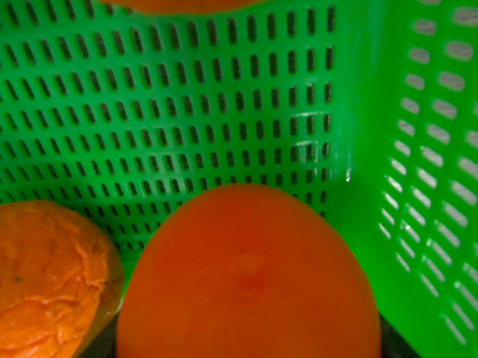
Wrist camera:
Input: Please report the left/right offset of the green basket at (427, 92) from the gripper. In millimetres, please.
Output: right 52 millimetres
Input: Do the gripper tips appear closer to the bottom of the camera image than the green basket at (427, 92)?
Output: yes
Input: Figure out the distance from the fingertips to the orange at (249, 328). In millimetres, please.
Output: around 38 millimetres
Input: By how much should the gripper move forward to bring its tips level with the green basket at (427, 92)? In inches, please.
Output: around 0.6 inches
